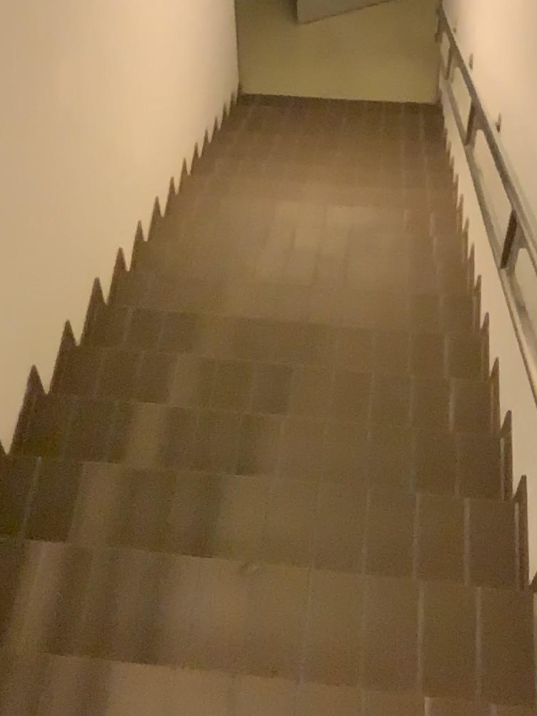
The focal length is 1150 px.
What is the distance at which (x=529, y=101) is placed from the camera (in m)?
2.86

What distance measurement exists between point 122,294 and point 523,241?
148 centimetres

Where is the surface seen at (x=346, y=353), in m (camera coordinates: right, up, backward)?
(0.22, 0.01, -3.29)

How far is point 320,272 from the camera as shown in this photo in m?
3.91

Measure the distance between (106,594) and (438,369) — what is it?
1.30 meters

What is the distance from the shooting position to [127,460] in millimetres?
2683

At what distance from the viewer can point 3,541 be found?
233 cm

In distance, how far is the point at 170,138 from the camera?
4.60 metres

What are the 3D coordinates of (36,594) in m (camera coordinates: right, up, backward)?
(-0.44, -0.45, -2.18)

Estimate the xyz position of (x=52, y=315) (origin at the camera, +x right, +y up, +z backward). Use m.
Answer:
(-0.59, 0.11, -3.10)

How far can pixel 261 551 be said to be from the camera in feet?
7.71

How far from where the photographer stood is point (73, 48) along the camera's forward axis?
303cm

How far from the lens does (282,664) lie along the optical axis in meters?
2.03

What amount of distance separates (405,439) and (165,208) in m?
1.96

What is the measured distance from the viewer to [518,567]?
227cm
